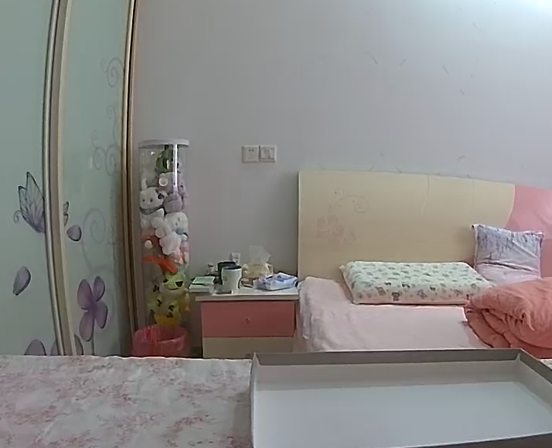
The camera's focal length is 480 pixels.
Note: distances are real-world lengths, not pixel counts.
How far are the spot at pixel (257, 52) and the spot at pixel (301, 233) from each other? A rough figure will do. Reply in plain English.
Looks like 3 feet.

please estimate depth for the spot at pixel (257, 52)
A rough figure will do. Reply in plain English.
8 feet.

Checking: how far is the spot at pixel (301, 233) from my camera right now? A rough figure will do. Reply in plain English.
Depth: 8 feet.

how far away is the spot at pixel (122, 54) from the camera in this shot
A rough figure will do. Reply in plain English.
Approximately 7 feet.

Depth to the spot at pixel (373, 56), please. A rough figure will do. Reply in plain English.
Depth: 8 feet.

